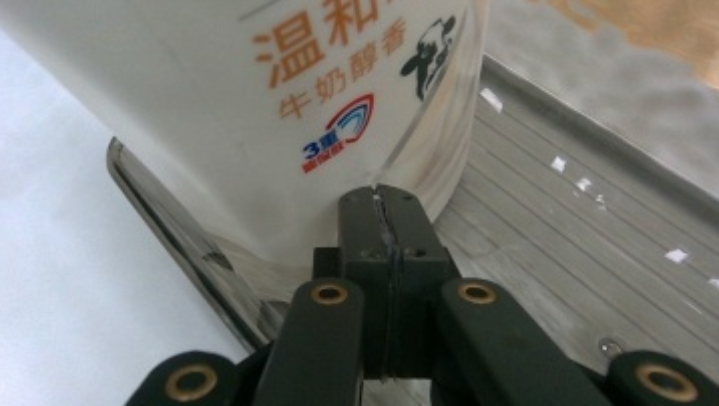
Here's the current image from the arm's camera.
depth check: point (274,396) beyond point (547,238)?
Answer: no
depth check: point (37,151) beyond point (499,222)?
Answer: yes
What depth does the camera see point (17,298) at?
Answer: 177 millimeters.
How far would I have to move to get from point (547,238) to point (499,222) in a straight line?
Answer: About 18 millimeters, straight-line.
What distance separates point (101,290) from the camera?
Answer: Its depth is about 176 millimeters.
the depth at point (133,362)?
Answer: Estimated at 162 millimeters.
